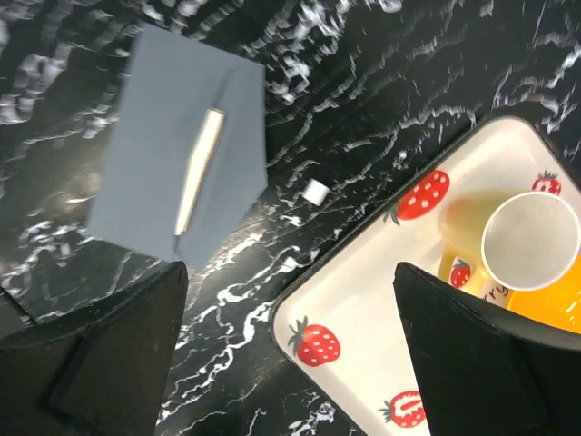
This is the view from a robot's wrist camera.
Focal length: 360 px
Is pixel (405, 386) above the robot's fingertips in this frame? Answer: No.
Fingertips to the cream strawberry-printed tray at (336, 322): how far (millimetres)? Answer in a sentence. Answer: Measured at the fingertips, my distance to the cream strawberry-printed tray at (336, 322) is 262 mm.
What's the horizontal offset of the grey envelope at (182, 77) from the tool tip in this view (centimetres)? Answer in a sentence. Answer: For the fingers to line up with the grey envelope at (182, 77), the hand should shift 10.7 cm left.
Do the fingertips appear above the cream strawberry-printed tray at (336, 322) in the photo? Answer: Yes.
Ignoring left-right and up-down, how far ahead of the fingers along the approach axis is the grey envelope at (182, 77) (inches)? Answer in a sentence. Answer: The along-axis distance from the fingertips to the grey envelope at (182, 77) works out to 9.9 in.
